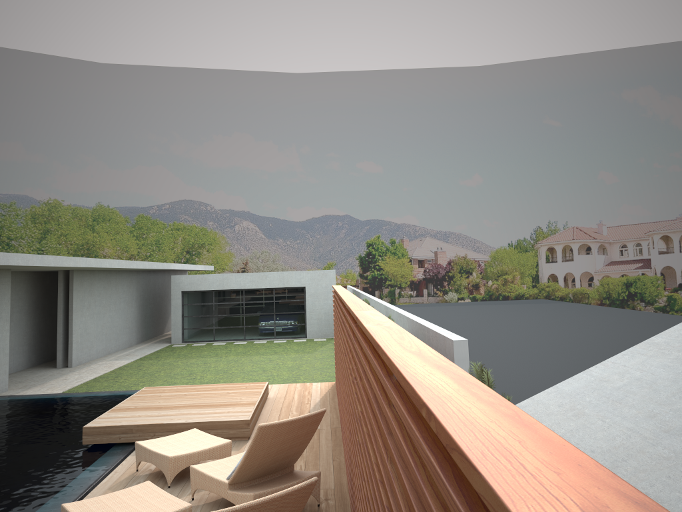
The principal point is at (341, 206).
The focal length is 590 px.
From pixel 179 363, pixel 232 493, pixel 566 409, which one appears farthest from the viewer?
pixel 179 363

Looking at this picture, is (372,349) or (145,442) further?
(145,442)

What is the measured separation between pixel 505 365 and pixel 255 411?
514 inches

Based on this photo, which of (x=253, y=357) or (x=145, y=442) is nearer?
(x=145, y=442)

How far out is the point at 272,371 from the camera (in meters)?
16.1

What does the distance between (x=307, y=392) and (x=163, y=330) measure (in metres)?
20.4

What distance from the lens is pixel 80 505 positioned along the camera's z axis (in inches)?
177

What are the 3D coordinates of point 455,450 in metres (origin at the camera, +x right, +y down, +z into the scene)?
(0.16, 0.34, 0.82)

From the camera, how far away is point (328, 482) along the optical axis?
5.60 metres

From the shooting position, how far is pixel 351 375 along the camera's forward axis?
4.33 meters

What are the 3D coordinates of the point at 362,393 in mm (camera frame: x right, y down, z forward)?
(105, 906, 2862)

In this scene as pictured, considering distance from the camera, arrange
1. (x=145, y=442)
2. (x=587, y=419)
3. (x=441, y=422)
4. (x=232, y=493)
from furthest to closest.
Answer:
(x=587, y=419) → (x=145, y=442) → (x=232, y=493) → (x=441, y=422)

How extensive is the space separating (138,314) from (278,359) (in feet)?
29.8

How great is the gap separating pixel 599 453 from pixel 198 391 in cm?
581

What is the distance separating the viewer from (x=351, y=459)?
4547mm

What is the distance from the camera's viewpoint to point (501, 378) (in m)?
16.7

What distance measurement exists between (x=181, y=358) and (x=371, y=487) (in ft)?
59.7

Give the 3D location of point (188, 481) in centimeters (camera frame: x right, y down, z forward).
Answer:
(-150, 269, 577)

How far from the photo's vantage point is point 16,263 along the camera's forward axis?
12.1 metres

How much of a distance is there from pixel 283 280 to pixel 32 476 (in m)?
18.4

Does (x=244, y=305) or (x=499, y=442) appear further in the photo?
(x=244, y=305)

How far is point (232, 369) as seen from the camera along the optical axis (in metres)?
16.6

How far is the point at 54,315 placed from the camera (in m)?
20.2
